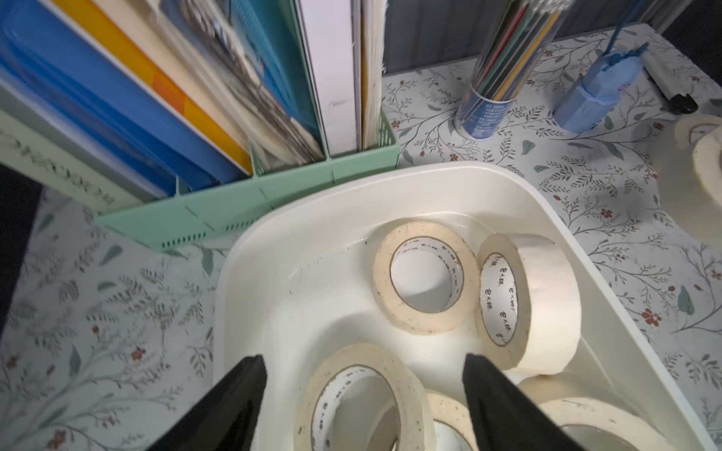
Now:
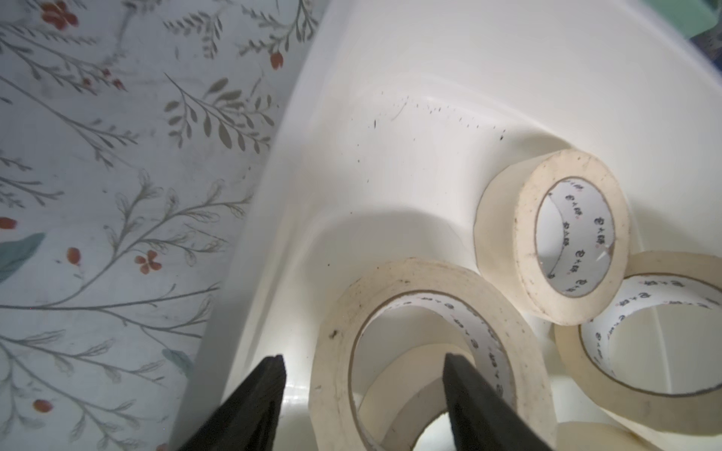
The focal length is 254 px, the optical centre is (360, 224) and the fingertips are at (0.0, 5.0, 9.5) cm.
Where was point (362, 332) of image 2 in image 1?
[315, 419]
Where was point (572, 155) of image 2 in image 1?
[394, 233]
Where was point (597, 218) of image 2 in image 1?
[442, 246]
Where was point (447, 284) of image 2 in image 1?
[349, 359]
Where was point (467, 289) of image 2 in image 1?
[359, 355]
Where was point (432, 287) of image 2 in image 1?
[341, 367]
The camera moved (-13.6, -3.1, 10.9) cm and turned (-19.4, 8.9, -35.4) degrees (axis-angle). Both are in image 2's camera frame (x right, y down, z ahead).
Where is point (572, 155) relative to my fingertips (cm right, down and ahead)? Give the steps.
Same point in image 1: (394, 233)
Lens distortion: small
Without the rotation = (394, 233) rotated by (19.4, -8.9, 35.4) degrees = (372, 157)
Parallax in x = 372 − 572 = -200 px
Pixels from centre = 372 − 360 = 12 px
Depth = (focal length × move right − pixels from centre × move ahead) / parallax = (254 × (-13.6) − 12 × 10.9) / (-200) = (-3454.4 − 130.8) / (-200) = -3585.2 / (-200) = 17.9 cm
Right of the camera ≈ 15.0 cm
Down from the camera ≈ -4.6 cm
Offset = (right, down, depth) − fingertips = (15.0, -4.6, 17.9) − (0.0, 5.0, 9.5) = (15.0, -9.6, 8.4) cm
If I closed now, would that point be between the fingertips? no
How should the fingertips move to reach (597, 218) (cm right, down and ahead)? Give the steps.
Same point in image 1: (442, 246)
Lens distortion: small
Without the rotation = (442, 246) rotated by (19.4, -8.9, 35.4) degrees = (401, 196)
Parallax in x = 401 − 597 = -196 px
Pixels from centre = 401 − 360 = 41 px
Depth = (focal length × move right − pixels from centre × move ahead) / parallax = (254 × (-13.6) − 41 × 10.9) / (-196) = (-3454.4 − 446.9) / (-196) = -3901.3 / (-196) = 19.9 cm
Right of the camera = (x − centre x) × depth / focal length = (597 − 360) × 19.9 / 254 = 18.6 cm
Down from the camera = (y − centre y) × depth / focal length = (218 − 224) × 19.9 / 254 = -0.5 cm
Offset = (right, down, depth) − fingertips = (18.6, -0.5, 19.9) − (0.0, 5.0, 9.5) = (18.6, -5.5, 10.4) cm
If I closed now, would that point be between the fingertips? no
